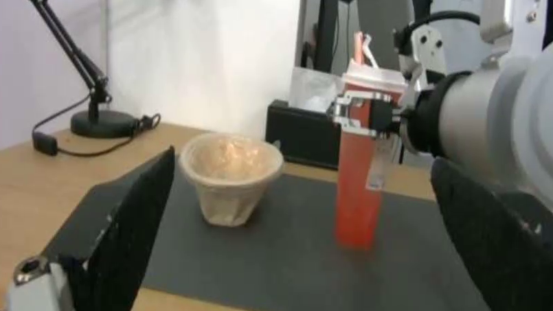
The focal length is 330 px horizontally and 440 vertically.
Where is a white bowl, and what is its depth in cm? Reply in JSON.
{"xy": [229, 169], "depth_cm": 57.2}
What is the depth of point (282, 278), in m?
0.386
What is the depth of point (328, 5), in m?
0.998
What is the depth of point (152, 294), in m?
0.336
